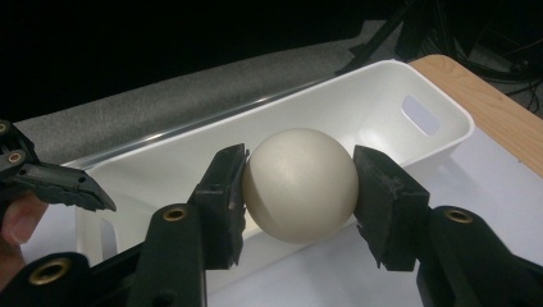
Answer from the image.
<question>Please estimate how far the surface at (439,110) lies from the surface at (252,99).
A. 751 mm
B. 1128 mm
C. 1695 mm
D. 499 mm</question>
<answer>B. 1128 mm</answer>
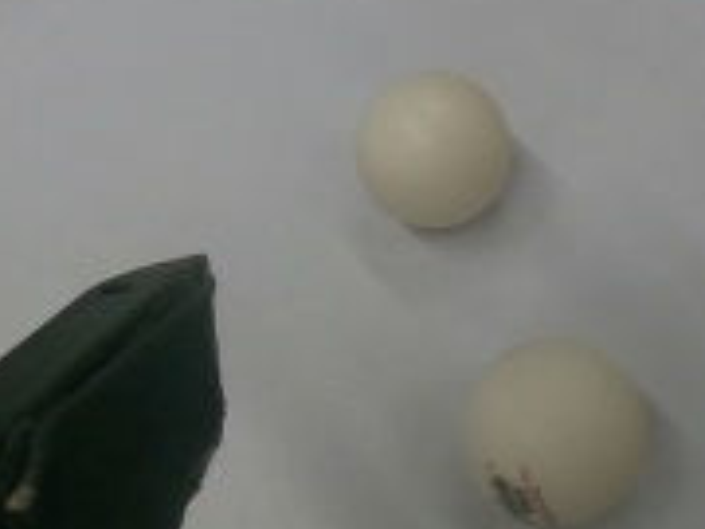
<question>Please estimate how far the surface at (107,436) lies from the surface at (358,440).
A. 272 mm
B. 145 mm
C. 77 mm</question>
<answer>B. 145 mm</answer>
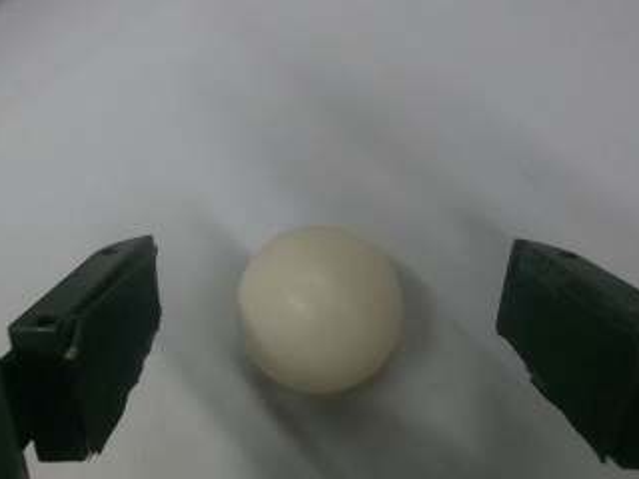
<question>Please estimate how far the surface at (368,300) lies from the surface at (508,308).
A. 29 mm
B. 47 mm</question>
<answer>A. 29 mm</answer>
